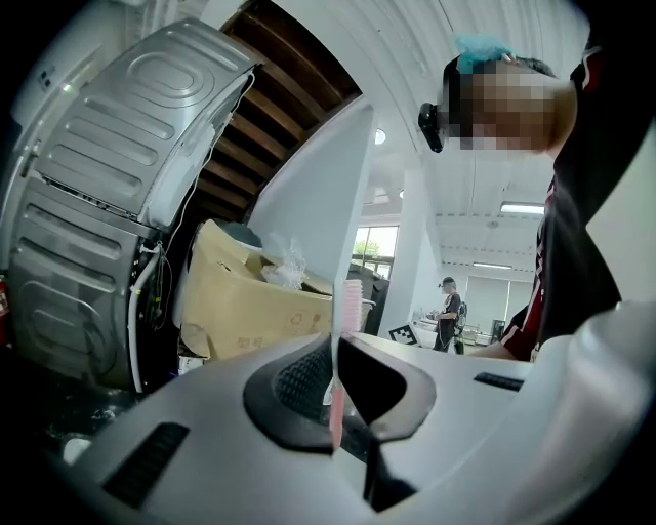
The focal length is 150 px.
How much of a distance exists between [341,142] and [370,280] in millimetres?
1245

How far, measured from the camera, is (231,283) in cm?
25.0

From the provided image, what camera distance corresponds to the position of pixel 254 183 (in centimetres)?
165.9

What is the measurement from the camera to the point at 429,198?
2.154 meters

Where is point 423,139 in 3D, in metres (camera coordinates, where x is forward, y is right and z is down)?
(1.250, 0.996, -1.267)

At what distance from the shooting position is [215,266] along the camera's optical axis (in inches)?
10.03

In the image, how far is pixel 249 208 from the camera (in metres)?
1.883

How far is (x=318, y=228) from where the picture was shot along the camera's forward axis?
1.018 m

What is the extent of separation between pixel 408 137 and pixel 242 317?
1876mm

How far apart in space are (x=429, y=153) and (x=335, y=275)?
198.7cm

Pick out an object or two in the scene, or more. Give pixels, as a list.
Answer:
- white appliance [112,206]
- pink toothbrush [347,307]

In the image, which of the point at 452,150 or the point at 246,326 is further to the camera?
the point at 452,150

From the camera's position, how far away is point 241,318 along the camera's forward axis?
265 mm

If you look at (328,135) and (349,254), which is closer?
(349,254)

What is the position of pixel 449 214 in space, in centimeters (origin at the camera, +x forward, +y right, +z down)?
(253.0, 233.7, -87.4)

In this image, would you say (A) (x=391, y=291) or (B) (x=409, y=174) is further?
(B) (x=409, y=174)

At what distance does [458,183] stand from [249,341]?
2.845 metres

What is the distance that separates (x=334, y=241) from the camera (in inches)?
35.04
